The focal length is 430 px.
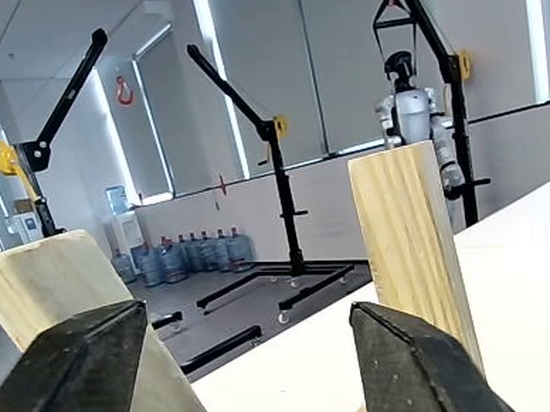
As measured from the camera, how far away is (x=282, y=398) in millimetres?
424

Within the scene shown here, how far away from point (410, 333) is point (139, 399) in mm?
62

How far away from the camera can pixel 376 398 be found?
0.083 meters

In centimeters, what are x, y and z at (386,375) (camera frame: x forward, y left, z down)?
(7.7, -2.1, 3.2)

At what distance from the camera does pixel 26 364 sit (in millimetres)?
63

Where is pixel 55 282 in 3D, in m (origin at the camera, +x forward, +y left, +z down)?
(0.090, 0.047, 0.016)

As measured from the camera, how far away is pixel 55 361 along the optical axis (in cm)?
6.3

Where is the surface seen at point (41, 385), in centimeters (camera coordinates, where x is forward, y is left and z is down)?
(5.8, 3.4, 2.6)

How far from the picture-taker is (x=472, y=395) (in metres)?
0.059

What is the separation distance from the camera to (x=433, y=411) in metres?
0.058

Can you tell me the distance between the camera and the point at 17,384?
58 mm

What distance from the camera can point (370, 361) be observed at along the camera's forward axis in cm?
8.8

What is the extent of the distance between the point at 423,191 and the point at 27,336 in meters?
0.154

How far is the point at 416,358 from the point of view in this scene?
6.7cm
